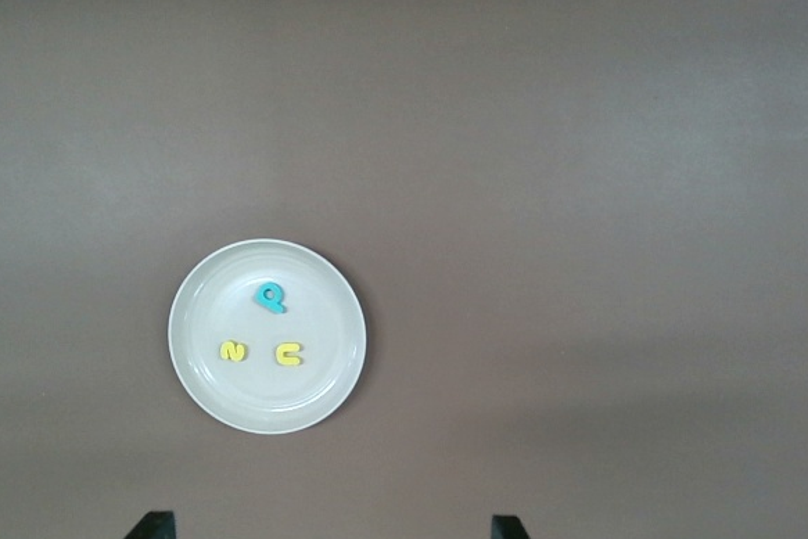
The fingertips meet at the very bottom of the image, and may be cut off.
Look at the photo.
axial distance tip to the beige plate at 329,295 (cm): 38.9
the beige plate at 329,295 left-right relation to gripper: left
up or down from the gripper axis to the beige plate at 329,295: up
